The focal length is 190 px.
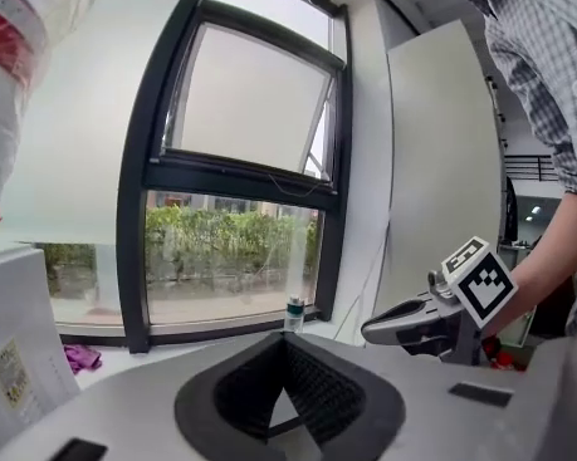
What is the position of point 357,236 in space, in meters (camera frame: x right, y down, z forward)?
(0.332, 0.028, 0.884)

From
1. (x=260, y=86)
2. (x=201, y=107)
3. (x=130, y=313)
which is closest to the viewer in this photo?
(x=130, y=313)

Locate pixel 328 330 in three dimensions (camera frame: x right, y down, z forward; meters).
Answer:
(0.210, 0.511, 0.882)

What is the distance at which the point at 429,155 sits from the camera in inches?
23.99

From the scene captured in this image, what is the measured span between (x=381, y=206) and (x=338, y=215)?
228 mm

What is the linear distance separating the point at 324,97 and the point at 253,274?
3.605 feet

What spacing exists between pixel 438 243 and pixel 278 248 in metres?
0.689

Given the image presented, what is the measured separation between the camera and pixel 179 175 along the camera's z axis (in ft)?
1.922

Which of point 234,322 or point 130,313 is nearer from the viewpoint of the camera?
point 130,313

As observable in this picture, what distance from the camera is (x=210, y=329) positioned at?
2.255ft

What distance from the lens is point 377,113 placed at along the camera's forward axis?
80.3 cm

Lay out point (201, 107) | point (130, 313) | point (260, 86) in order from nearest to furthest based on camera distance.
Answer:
point (130, 313)
point (201, 107)
point (260, 86)

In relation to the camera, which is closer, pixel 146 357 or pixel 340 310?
pixel 146 357

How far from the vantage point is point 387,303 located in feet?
2.323

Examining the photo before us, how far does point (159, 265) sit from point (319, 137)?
1.066 meters

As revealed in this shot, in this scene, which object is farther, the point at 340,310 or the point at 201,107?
the point at 340,310

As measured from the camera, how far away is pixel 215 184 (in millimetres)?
656

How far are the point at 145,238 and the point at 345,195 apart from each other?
3.032ft

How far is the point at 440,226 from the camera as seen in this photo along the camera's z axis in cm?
57.0

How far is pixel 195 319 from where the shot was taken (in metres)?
0.734

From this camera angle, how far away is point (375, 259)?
2.574ft

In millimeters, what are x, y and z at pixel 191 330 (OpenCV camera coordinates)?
(-392, 407, 651)

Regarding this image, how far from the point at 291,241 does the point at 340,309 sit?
1.452ft
